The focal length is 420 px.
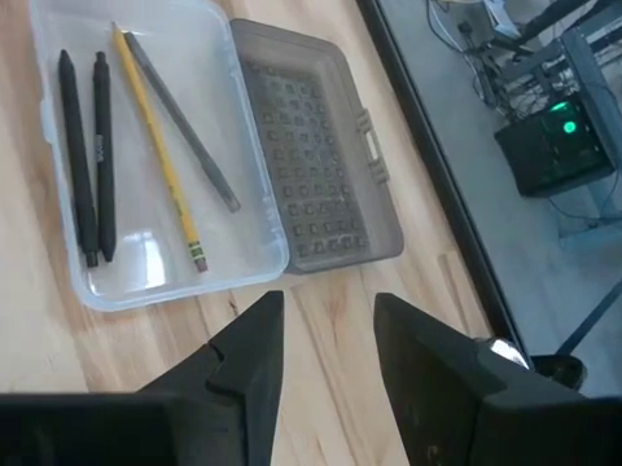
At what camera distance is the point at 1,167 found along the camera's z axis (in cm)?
23.0

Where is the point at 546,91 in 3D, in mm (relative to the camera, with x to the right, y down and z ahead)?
(1499, -906, 2750)

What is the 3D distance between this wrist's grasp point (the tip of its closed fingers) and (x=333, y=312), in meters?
0.24

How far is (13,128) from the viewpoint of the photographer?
239 millimetres

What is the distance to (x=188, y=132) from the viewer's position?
30.1cm

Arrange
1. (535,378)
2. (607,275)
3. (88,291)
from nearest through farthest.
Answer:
(535,378)
(88,291)
(607,275)

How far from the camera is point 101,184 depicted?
251mm

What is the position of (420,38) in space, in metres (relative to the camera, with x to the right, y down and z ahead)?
(0.629, -1.125, 2.460)

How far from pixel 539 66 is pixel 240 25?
9.986 feet

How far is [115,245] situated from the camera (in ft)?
0.82

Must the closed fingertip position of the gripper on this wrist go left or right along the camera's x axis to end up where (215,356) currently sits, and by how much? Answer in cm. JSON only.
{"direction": "left", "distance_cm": 2.1}

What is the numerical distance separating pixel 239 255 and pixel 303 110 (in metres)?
0.17

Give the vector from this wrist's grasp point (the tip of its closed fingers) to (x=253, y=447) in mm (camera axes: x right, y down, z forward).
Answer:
(-15, 16, -42)

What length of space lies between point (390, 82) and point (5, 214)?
42.7cm

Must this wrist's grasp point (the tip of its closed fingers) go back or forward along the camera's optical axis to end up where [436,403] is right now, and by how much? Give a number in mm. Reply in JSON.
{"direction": "back", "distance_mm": 37}

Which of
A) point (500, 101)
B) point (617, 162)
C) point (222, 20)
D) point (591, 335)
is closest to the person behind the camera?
point (222, 20)

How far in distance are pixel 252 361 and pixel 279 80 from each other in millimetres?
356

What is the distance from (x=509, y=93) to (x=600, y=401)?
3.31 m

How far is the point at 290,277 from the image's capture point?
0.33m

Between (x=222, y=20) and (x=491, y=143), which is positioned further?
(x=491, y=143)

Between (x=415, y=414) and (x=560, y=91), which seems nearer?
(x=415, y=414)

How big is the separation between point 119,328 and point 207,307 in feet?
0.19

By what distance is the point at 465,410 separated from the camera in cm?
6.3

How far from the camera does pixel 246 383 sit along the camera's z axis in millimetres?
62

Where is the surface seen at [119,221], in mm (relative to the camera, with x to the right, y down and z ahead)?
(-120, -7, 258)

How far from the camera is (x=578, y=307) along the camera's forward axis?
2.62 meters
